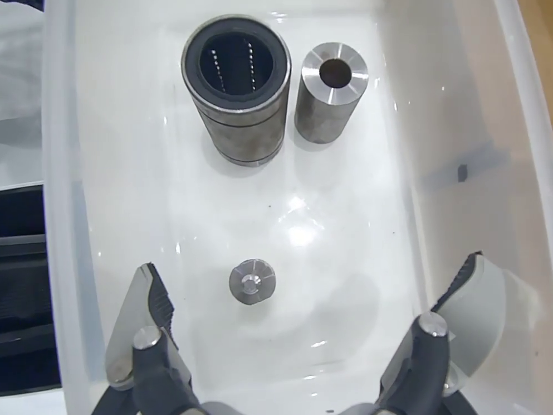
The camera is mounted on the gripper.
Q1. Set the gripper width for the slimmer steel sleeve: how wide is it?
A1. approx. 3.6 centimeters

Q2. Give me a length estimate for the slimmer steel sleeve.
A2. approx. 6.0 centimeters

Q3. What's the length of the vector from the slimmer steel sleeve at [329, 94] to the large linear bearing at [238, 109]?
A3. approx. 5.4 centimeters

